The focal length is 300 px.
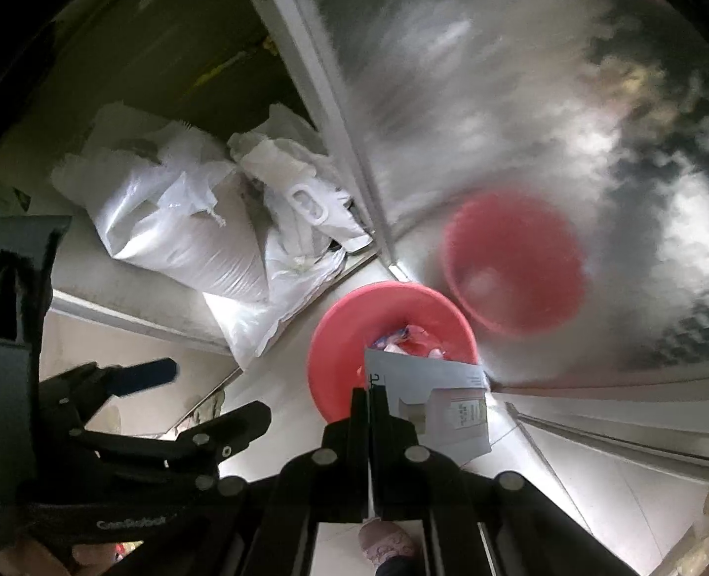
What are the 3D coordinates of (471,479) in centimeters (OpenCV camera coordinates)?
(3.2, 5.1, 6.5)

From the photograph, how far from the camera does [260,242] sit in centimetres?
52.1

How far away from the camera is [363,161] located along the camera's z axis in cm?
29.0

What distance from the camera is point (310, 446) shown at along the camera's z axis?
57.0cm

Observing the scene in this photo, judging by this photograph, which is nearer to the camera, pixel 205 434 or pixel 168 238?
pixel 205 434

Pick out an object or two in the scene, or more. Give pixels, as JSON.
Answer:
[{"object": "white paper sheet", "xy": [438, 400]}]

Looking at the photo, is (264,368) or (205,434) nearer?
(205,434)

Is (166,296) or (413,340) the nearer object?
(166,296)

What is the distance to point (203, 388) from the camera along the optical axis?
1.977 feet

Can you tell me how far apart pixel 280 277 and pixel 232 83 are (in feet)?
1.10

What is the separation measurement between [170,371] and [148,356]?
266 mm

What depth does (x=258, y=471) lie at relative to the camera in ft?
1.90

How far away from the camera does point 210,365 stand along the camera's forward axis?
553 mm

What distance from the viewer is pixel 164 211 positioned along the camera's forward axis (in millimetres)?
307

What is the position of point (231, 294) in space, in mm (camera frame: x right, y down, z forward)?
(-213, 9, 496)

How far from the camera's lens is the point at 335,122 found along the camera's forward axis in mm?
245

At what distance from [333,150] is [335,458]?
30.7 centimetres
